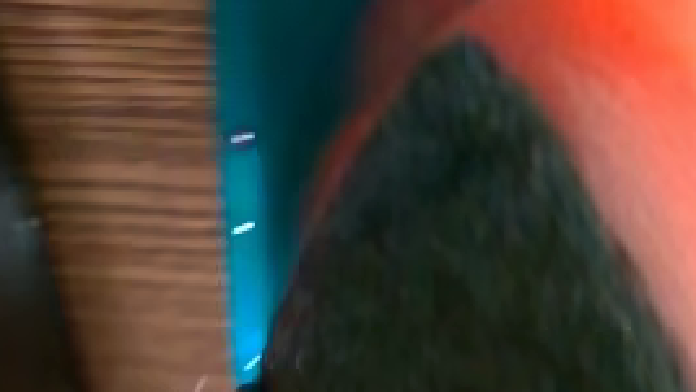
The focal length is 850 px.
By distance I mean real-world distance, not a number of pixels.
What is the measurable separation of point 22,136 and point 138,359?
4.4 centimetres

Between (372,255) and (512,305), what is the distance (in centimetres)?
1.5

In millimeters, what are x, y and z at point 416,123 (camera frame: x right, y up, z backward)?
(7, 8, -93)

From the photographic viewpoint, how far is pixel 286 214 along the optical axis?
4.67 inches

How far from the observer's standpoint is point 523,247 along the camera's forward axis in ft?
0.296

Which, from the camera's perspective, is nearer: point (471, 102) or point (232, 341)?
point (471, 102)

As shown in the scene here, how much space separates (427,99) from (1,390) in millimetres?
89

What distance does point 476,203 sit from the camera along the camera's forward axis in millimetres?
90

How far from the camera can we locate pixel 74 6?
105 mm

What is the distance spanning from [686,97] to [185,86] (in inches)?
2.50

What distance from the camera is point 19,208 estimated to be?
0.406ft

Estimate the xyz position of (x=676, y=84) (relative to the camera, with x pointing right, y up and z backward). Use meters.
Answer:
(0.040, 0.014, -0.105)

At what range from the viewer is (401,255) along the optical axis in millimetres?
88

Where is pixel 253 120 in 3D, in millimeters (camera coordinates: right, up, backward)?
(-13, 10, -113)

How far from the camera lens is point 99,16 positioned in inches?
4.16

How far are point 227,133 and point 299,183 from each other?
0.47 inches

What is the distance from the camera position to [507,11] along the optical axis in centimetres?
9.7

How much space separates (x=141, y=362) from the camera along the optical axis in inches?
5.56

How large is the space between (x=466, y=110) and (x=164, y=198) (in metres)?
0.050
